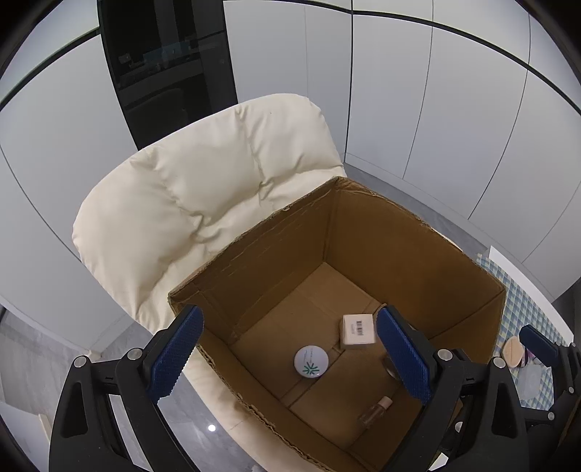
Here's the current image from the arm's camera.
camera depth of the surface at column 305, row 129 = 39 centimeters
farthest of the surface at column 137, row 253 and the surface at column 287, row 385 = the surface at column 287, row 385
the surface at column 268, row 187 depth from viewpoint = 43 centimeters
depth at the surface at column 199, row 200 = 33 centimeters
